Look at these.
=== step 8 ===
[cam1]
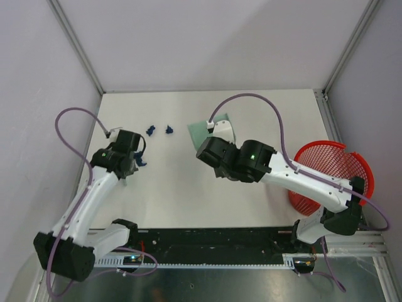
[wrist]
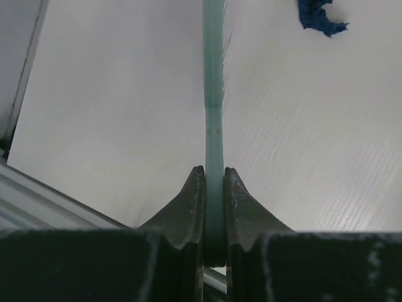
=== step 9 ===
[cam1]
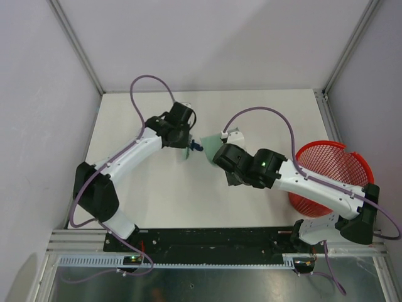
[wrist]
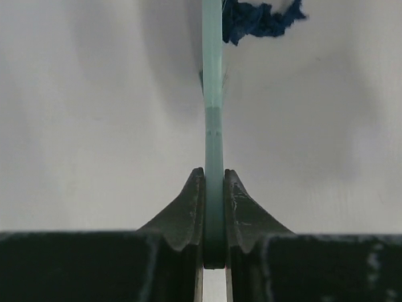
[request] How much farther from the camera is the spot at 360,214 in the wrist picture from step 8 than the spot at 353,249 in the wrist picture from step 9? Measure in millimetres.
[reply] 257 mm
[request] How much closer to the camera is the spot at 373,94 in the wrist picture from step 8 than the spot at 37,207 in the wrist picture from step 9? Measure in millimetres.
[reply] 53 mm
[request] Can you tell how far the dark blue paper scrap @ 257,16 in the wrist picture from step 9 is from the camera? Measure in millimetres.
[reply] around 248 mm
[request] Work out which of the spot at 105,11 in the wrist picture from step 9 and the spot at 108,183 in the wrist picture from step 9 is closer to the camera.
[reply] the spot at 105,11 in the wrist picture from step 9
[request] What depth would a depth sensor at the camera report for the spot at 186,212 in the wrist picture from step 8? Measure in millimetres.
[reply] around 98 mm
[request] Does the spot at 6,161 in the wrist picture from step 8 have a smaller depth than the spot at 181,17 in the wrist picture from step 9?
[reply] nope
